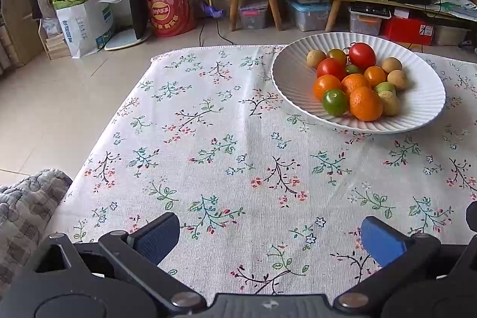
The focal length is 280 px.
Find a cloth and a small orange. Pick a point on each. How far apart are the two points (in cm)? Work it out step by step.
Cloth: at (271, 192), depth ~ 25.2 cm
Small orange: at (364, 103), depth ~ 25.5 cm
Gap in the image plane ~ 12.0 cm
Depth gap = 25.5 - 25.2 = 0.3 cm
Straight-line distance = sqrt(gap in the image plane**2 + depth gap**2) = sqrt(12.0**2 + 0.3**2) = 12.0 cm
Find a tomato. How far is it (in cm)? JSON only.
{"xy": [362, 56], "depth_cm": 32.8}
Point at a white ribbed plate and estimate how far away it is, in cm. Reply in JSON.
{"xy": [423, 101], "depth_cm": 28.2}
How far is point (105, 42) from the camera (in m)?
1.252
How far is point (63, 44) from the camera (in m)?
1.207
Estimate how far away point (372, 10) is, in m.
1.063
